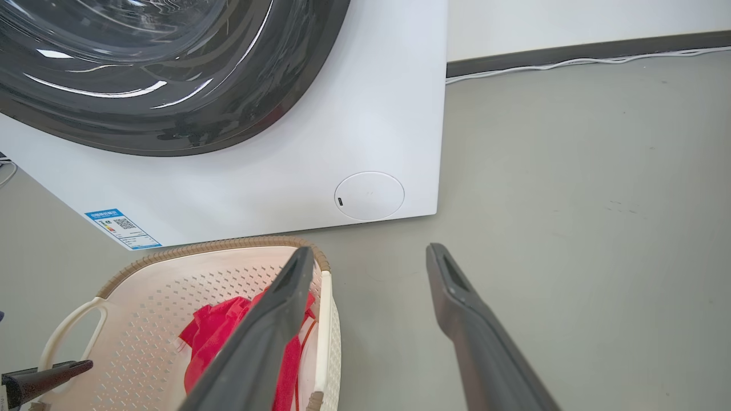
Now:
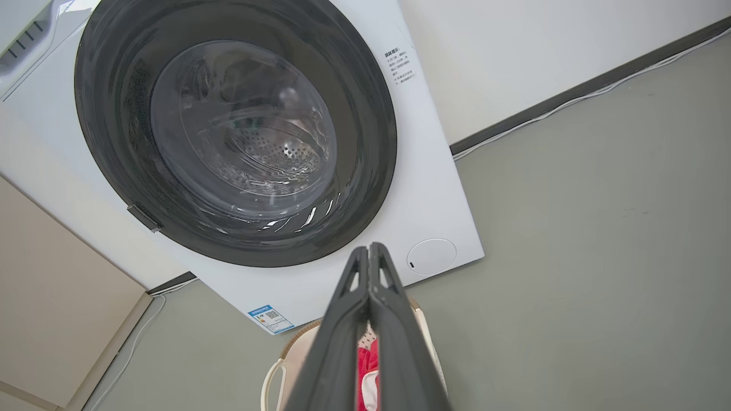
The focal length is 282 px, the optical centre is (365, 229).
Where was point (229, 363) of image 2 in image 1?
[65, 273]
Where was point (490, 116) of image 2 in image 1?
[489, 42]
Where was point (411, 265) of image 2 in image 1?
[339, 201]
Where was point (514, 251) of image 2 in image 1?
[472, 217]
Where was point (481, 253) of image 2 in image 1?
[432, 209]
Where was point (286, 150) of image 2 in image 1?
out of view
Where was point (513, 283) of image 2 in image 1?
[460, 258]
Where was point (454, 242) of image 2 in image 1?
[405, 186]
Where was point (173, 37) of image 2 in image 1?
out of view
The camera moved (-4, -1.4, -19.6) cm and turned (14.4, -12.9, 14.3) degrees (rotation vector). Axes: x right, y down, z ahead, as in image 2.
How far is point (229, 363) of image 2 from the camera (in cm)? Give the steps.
Same point in image 1: (65, 273)
Lens distortion: too large to triangulate
Depth by eye ≈ 84.4 cm
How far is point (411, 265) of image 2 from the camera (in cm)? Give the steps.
Same point in image 1: (339, 201)
Lens distortion: small
Without the rotation = (339, 201) rotated by (-14.4, 12.9, -14.3) degrees = (405, 271)
Parallax in x = 405 - 411 = -6 px, too small to triangulate
Depth by eye ≈ 65.5 cm
